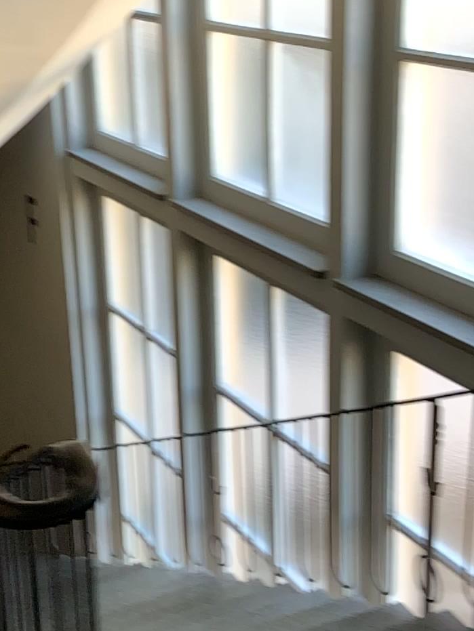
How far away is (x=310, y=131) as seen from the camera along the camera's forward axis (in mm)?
4620

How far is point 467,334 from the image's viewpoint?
417 cm

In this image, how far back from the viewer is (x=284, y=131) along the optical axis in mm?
4737

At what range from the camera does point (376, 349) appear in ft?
16.1

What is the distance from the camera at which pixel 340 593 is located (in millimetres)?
4792

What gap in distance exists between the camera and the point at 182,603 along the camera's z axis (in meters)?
4.76

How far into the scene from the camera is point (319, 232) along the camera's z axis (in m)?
4.77

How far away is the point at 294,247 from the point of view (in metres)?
4.92

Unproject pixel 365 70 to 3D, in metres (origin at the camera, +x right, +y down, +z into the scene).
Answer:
(0.53, -1.01, 4.45)

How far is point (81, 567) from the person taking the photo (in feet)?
4.78
